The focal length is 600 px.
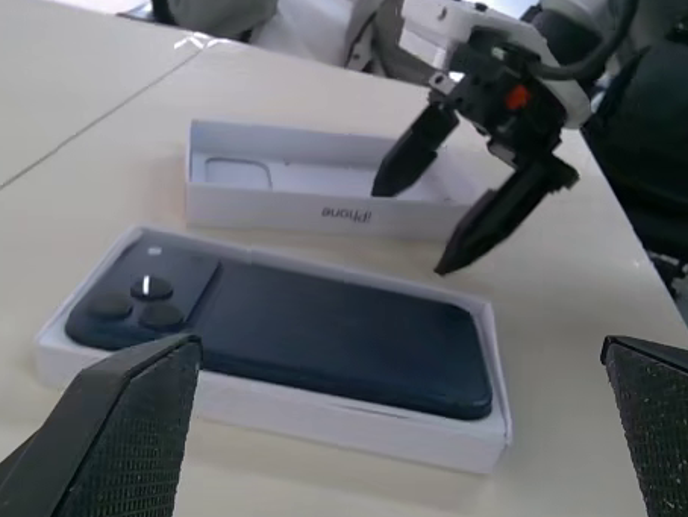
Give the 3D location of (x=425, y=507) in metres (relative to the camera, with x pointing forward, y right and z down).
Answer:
(0.186, 0.026, 0.080)

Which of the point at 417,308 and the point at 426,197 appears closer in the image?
the point at 417,308

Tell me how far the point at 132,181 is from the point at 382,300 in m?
0.18

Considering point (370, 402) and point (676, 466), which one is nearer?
point (676, 466)

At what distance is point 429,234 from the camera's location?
34.3 cm

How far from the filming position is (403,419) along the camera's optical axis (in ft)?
0.65

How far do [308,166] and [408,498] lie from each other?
256 millimetres

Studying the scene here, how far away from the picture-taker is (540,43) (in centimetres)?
27.9

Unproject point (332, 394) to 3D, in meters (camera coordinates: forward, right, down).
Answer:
(0.205, -0.004, 0.048)

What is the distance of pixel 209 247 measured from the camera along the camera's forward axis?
26.9cm

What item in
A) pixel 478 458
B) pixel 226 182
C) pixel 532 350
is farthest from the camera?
pixel 226 182

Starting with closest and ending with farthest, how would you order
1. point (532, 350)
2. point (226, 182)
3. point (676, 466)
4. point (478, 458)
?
point (676, 466)
point (478, 458)
point (532, 350)
point (226, 182)

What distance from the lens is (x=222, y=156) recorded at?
386 mm

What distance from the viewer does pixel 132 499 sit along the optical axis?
72 millimetres

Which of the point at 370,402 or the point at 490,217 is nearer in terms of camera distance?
the point at 370,402

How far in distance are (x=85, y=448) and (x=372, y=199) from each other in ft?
0.90

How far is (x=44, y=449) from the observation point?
0.06 metres

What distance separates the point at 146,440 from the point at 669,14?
314mm

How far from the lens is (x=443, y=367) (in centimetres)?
22.0

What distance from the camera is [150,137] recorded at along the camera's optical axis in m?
0.40

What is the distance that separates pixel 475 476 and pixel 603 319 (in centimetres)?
14.0

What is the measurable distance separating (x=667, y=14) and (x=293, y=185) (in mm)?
217

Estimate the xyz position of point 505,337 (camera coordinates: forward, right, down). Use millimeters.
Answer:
(274, 75, 37)
